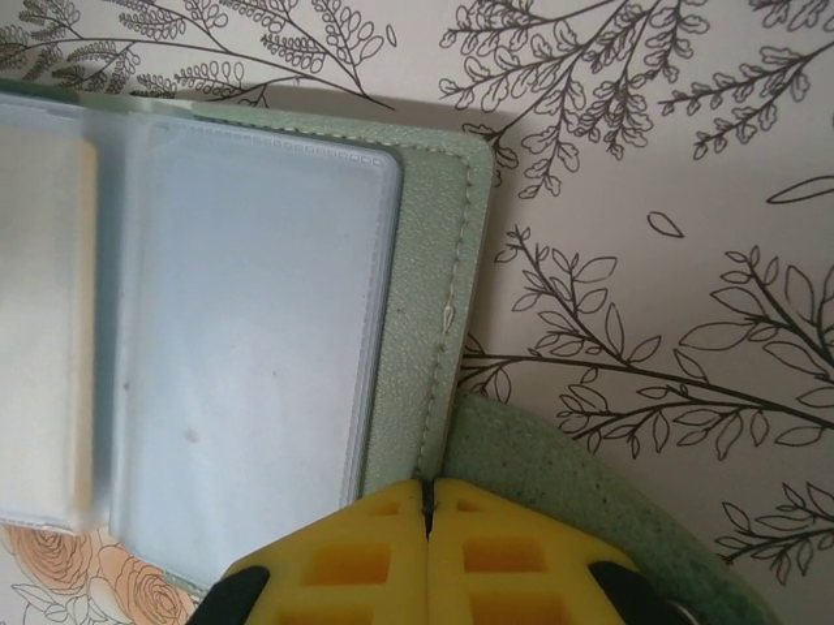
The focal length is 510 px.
how far do the fingers have to go forward to get to the pale yellow credit card at <39, 326>
Give it in m. Reply in plain English.
About 0.032 metres along the axis.

Relative to the gripper's current aim, how far over and up or down is the pale yellow credit card at <39, 326>? Give it in m. Reply in plain English.
Jog 0.086 metres left and 0.021 metres up.

